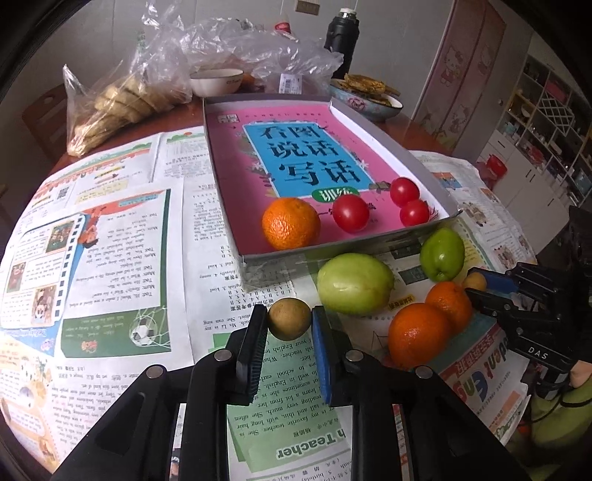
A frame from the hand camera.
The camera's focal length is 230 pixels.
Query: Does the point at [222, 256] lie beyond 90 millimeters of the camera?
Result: Yes.
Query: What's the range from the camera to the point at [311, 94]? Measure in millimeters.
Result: 352 millimeters.
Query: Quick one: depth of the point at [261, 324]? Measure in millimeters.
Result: 102 millimeters.
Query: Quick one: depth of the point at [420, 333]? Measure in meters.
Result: 0.114 meters.
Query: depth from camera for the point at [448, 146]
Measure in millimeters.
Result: 1761 millimeters.
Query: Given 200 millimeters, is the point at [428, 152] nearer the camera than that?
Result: No.
